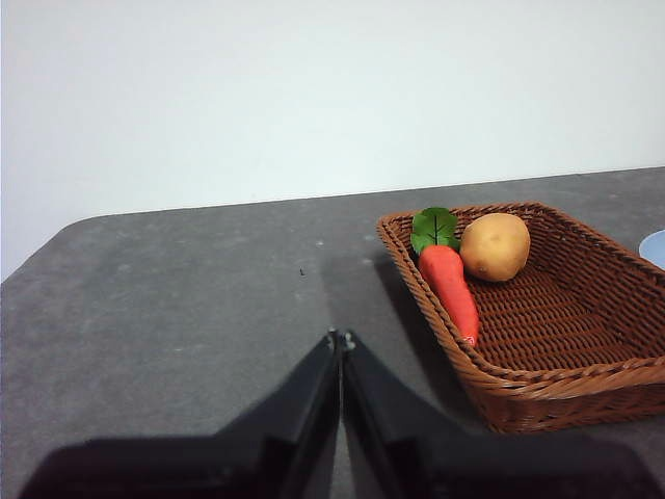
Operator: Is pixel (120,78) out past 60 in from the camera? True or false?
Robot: False.
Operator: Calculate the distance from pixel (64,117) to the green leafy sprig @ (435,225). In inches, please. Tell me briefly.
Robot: 22.2 in or so.
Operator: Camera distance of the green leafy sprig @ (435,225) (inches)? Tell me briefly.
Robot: Roughly 19.1 in from the viewpoint.
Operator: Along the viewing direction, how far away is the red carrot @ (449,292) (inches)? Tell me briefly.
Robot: I'd say 15.5 in.
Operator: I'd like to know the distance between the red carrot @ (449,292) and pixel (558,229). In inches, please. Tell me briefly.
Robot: About 6.5 in, straight-line.
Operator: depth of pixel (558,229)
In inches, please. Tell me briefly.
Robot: Maybe 18.8 in.
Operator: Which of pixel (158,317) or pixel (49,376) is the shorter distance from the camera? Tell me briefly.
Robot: It's pixel (49,376).
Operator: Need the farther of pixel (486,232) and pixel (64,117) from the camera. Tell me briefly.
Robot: The more distant is pixel (64,117).
